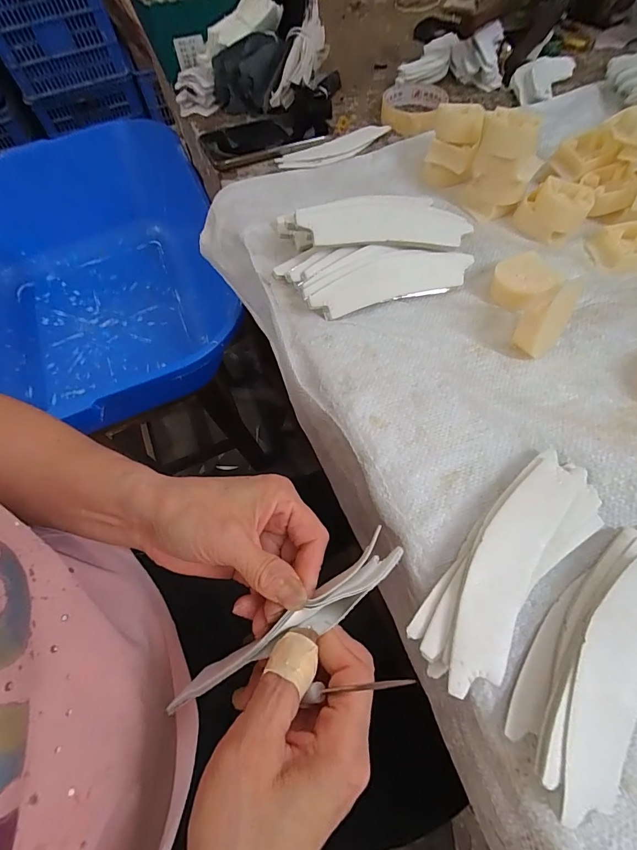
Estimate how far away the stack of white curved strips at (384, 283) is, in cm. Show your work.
Edges: (303, 299), (471, 255)
Physical span ≈ 15.9 cm
Apparent span = √((471 - 303)² + (299 - 255)²) = 174 px
Focal length ≈ 390 px
Distance = focal length × physical span / apparent span = 390 × 15.9 / 174 = 35.6 cm
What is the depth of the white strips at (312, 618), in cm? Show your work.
Edges: (166, 712), (376, 541)
Physical span ≈ 14.4 cm
Apparent span = √((376 - 166)² + (712 - 541)²) = 271 px
Distance = focal length × physical span / apparent span = 390 × 14.4 / 271 = 20.7 cm
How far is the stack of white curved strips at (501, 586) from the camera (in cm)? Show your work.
Edges: (577, 467), (435, 679)
Physical span ≈ 16.3 cm
Apparent span = √((577 - 435)² + (679 - 467)²) = 255 px
Distance = focal length × physical span / apparent span = 390 × 16.3 / 255 = 24.9 cm
